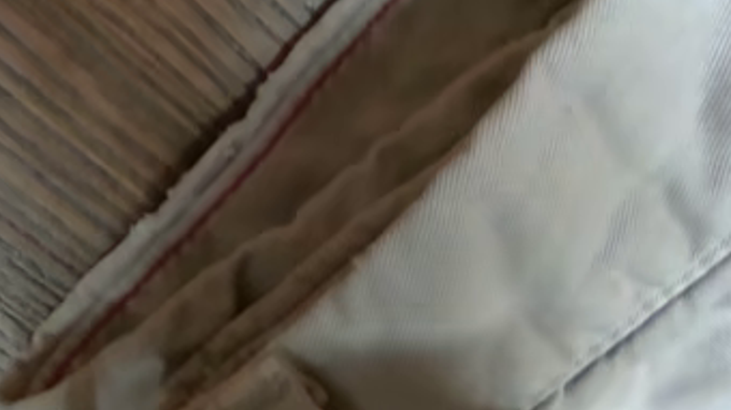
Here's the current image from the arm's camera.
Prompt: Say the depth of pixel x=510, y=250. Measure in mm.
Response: About 91 millimeters from the camera.

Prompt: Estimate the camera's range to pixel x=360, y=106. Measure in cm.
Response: 11 centimeters or so.

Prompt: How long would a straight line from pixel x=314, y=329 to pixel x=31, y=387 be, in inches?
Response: Straight line: 2 inches.

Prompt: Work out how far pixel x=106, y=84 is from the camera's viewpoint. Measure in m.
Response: About 0.11 meters.

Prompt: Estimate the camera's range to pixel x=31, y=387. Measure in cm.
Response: It's roughly 11 centimeters from the lens.

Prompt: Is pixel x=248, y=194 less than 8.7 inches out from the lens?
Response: Yep.

